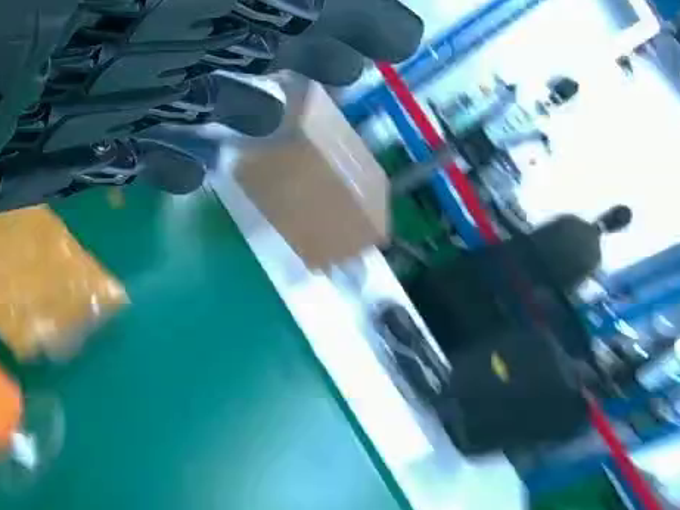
is point (22,463) further away than 49 centimeters from cam
(Y/N)

N

is point (49,323) further away than 90 centimeters from cam
(Y/N)

N

is point (469,332) further away than 80 centimeters from cam
(Y/N)

Y

is point (8,341) further away than 24 centimeters from cam
(Y/N)

Y

If I drew a straight line from point (22,463) to point (49,323), how long would it be?

Roughly 9.1 centimeters.

Point (469,332) to point (8,341), how far?

The distance is about 164.4 centimeters.

